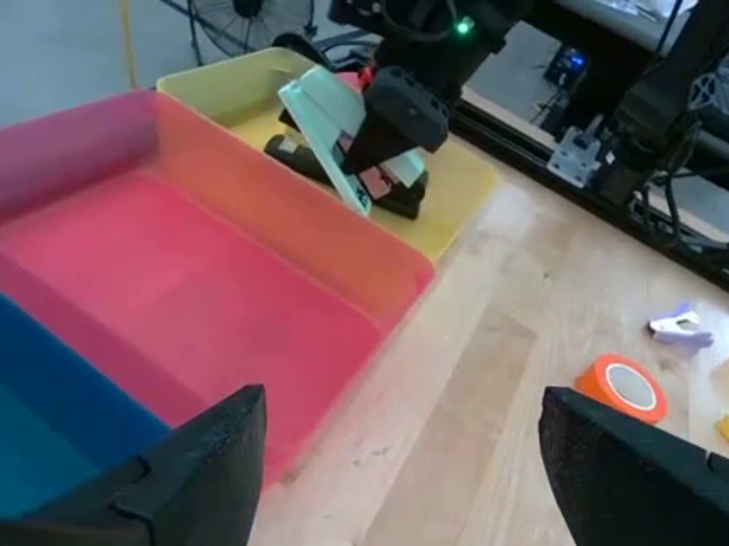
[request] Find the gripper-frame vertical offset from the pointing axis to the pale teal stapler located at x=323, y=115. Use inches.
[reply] The up/down move of the end effector in its own frame that lines it up with the pale teal stapler located at x=323, y=115 is 2.1 in up.
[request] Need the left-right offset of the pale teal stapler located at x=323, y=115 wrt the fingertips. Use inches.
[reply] For the pale teal stapler located at x=323, y=115: 1.2 in left.
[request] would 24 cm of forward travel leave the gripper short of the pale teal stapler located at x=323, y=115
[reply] yes
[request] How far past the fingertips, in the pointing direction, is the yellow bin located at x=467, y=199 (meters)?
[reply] It's 0.431 m.
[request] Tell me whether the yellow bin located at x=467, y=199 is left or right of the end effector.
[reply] Right, no doubt.
